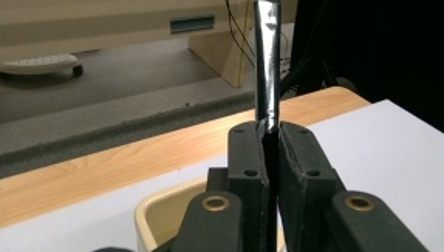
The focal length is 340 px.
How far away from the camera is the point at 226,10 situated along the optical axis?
152.7 cm

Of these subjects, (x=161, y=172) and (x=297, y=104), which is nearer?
(x=161, y=172)

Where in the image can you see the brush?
(269, 39)

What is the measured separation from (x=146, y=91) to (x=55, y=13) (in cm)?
59.0

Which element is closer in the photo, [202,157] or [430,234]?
[430,234]

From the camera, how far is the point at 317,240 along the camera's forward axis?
0.265 ft

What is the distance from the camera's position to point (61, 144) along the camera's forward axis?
1.353 meters

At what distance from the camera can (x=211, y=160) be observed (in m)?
0.423

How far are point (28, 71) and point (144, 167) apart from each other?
4.889ft

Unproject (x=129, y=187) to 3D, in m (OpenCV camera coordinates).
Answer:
(-0.103, 0.069, 0.378)

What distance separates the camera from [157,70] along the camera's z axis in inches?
75.13

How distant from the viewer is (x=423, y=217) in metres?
0.365

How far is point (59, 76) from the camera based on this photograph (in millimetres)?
1785

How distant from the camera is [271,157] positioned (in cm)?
10.0

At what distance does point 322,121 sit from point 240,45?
1.210 metres

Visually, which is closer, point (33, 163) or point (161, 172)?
point (161, 172)

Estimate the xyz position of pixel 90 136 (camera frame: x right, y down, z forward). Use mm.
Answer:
(-541, 45, 1403)

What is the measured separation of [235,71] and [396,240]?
1.727 m
